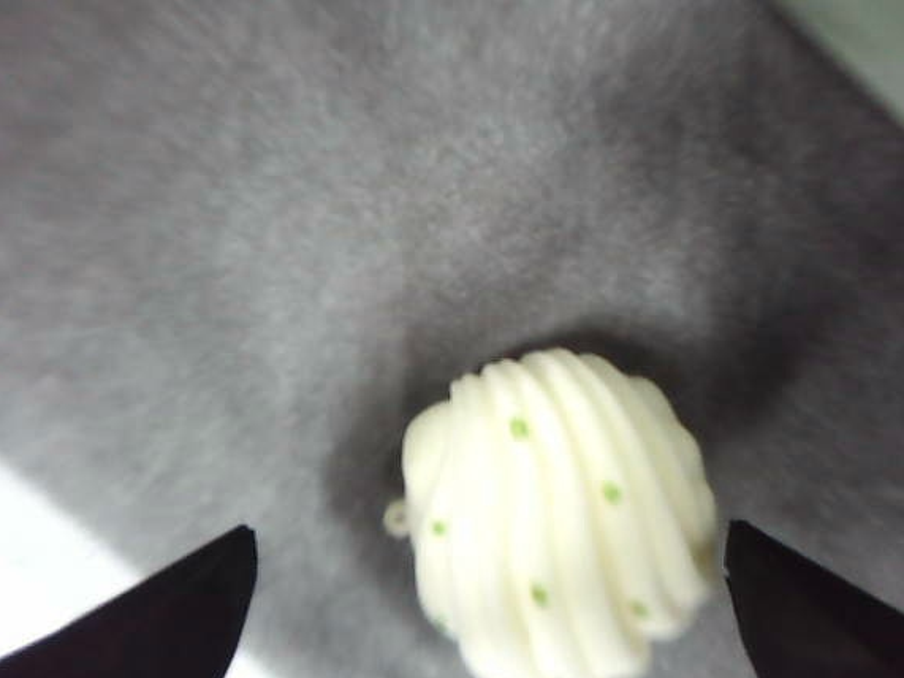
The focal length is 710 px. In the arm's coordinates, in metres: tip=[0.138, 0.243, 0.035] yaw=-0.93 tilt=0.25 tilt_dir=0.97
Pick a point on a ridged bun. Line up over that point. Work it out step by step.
Ridged bun: pixel (558, 514)
Where the gripper would land: (496, 548)
Gap right in the image ≈ 0.010 m
Gap up in the image ≈ 0.012 m
Image right, in the arm's axes = (cos(yaw), sin(yaw)) = (cos(-0.93), sin(-0.93)) = (0.598, -0.802)
Image up, in the arm's axes = (-sin(yaw), cos(yaw)) = (0.802, 0.598)
Move = gap right × image right + gap up × image up = 0.010 × (0.598, -0.802) + 0.012 × (0.802, 0.598) = (0.016, -0.001) m
Goal = tip + move = (0.138, 0.243) + (0.016, -0.001) = (0.154, 0.242) m
Distance to move = √(0.016² + (-0.001)²) = 0.016 m
Already lined up (within 0.02 m)? 0.016 < 0.02, so yes
